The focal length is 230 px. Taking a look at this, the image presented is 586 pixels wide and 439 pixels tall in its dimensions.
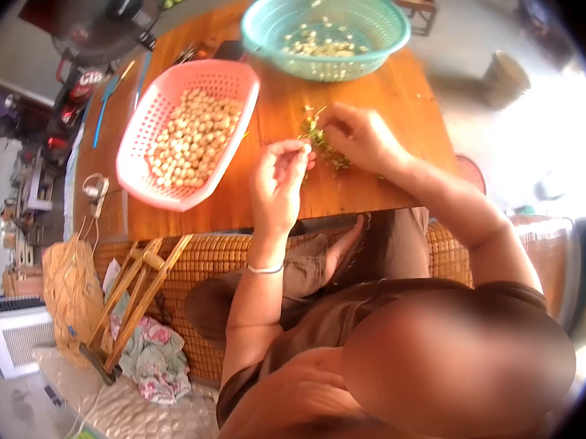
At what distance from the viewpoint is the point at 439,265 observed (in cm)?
51.8

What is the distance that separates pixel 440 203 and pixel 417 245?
9.28 inches

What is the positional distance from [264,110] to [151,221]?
1.032 ft

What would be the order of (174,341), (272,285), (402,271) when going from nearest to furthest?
(272,285), (402,271), (174,341)

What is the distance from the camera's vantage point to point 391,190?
32.6 cm

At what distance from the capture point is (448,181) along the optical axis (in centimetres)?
26.3

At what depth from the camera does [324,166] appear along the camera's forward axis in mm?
344

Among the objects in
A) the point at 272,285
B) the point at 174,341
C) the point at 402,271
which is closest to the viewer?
the point at 272,285

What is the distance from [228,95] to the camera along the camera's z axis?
0.361 meters

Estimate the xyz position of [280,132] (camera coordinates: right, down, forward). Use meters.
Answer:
(-0.020, -0.147, 0.359)

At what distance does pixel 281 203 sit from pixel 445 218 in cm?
23.8

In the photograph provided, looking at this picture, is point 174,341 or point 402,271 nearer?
point 402,271

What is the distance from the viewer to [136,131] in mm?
349

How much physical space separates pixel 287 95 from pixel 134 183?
323 mm

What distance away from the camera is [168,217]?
0.389 meters

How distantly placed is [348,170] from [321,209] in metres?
0.074

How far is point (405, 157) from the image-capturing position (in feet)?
0.874

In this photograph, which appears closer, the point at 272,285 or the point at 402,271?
the point at 272,285

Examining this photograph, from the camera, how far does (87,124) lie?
2.905ft

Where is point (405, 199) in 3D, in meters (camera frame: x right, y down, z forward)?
(0.178, -0.033, 0.322)

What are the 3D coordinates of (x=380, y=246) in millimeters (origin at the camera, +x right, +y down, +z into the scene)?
(208, 63, 504)

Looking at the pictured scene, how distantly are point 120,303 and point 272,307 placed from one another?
75.4 centimetres
